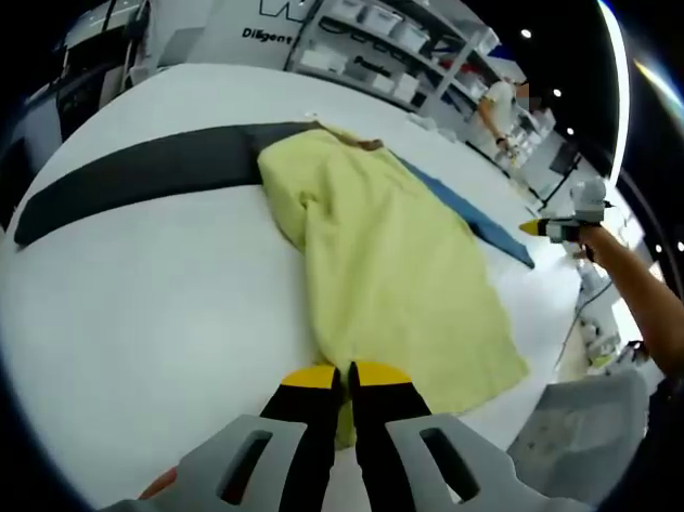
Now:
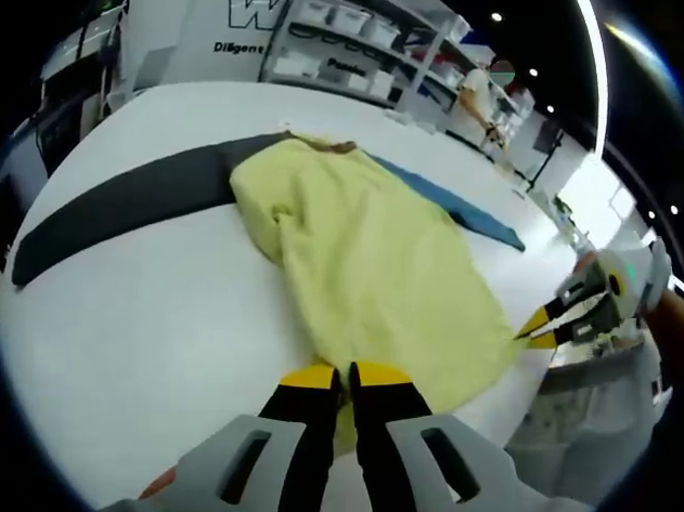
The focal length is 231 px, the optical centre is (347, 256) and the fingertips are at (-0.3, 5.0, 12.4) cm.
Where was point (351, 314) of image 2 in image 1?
[363, 313]
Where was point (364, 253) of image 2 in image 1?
[385, 251]
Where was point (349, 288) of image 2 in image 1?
[365, 285]
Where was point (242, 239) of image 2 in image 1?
[265, 222]
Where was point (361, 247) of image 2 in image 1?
[382, 244]
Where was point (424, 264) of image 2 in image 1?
[442, 270]
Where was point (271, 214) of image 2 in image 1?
[299, 200]
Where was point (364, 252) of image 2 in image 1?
[385, 250]
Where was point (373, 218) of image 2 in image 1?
[397, 218]
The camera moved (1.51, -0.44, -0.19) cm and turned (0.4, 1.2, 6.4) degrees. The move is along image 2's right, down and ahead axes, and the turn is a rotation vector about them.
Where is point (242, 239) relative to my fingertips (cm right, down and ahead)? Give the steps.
Match in image 1: (265, 222)
Lens distortion: too large to triangulate
Estimated depth ≈ 18.2 cm
Right of the camera ≈ -9.0 cm
Down from the camera ≈ -1.4 cm
From the fingertips = (right, down, depth) − fingertips = (-9.0, -1.4, 18.2) − (-0.3, 5.0, 12.4) = (-8.7, -6.4, 5.8) cm
Between the fingers? no
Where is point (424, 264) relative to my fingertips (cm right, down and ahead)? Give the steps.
Match in image 1: (442, 270)
Lens distortion: too large to triangulate
Estimated depth ≈ 23.2 cm
Right of the camera ≈ 8.0 cm
Down from the camera ≈ 0.9 cm
From the fingertips = (right, down, depth) − fingertips = (8.0, 0.9, 23.2) − (-0.3, 5.0, 12.4) = (8.3, -4.1, 10.8) cm
Between the fingers? no
